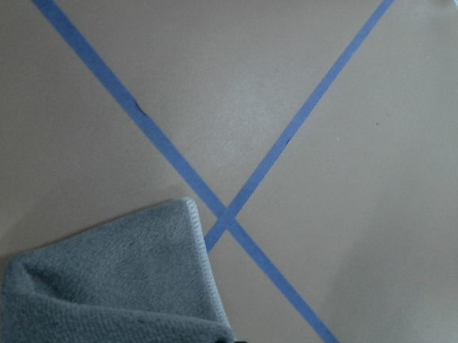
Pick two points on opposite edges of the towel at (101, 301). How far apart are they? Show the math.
Real size ≈ 12.1 cm
Edges: (1, 331), (210, 270)
Apparent size = √((210 − 1)² + (331 − 270)²) = 218 px
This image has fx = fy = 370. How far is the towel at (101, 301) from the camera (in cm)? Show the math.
Distance = focal length × real size ÷ apparent size = 370 × 12.1 ÷ 218 = 20.5 cm
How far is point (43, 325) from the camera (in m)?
0.173
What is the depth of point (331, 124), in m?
0.324
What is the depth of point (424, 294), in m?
0.389
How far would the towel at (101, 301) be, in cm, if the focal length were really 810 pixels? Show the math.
Distance = focal length × real size ÷ apparent size = 810 × 12.1 ÷ 218 = 45.0 cm
